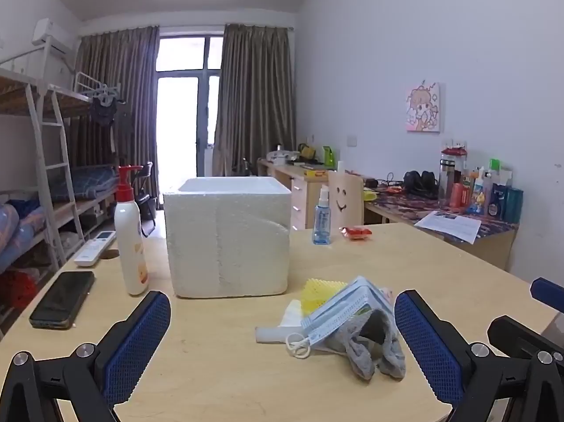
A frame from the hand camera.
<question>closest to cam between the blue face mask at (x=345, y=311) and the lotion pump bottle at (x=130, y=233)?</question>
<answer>The blue face mask</answer>
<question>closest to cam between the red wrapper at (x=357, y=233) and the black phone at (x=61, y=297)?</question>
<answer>The black phone</answer>
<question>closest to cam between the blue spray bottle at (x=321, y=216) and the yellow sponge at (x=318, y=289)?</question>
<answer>The yellow sponge</answer>
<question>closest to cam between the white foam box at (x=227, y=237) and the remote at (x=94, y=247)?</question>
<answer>The white foam box</answer>
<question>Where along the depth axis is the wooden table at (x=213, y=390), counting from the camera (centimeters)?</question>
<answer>Around 22.2 cm</answer>
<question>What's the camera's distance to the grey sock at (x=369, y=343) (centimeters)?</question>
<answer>Around 23.9 cm</answer>
